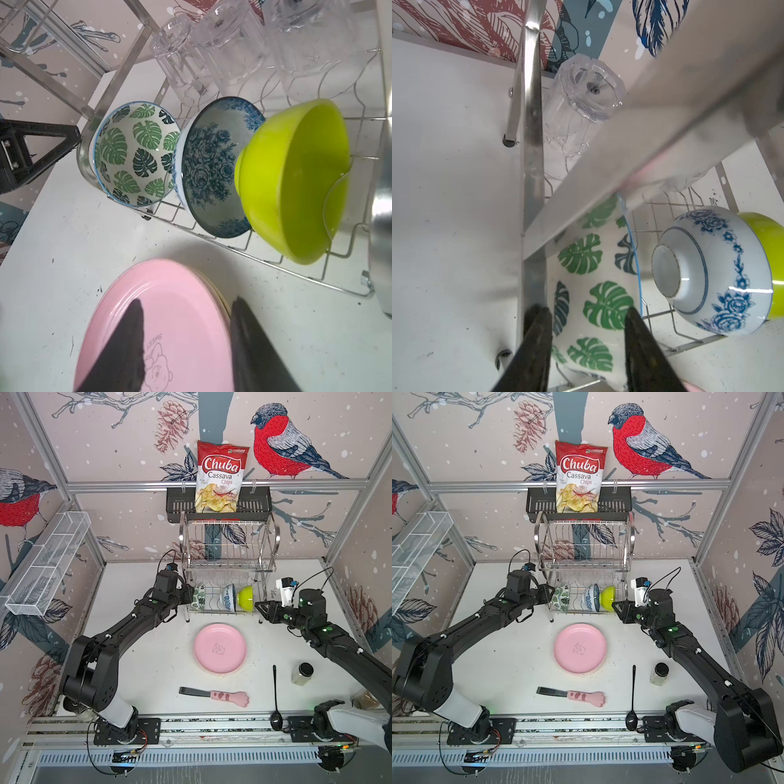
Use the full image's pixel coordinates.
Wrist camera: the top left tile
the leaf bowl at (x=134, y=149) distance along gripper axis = 27.0cm
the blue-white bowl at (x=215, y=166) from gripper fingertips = 19.8cm
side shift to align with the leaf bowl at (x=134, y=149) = 6.9cm to the left
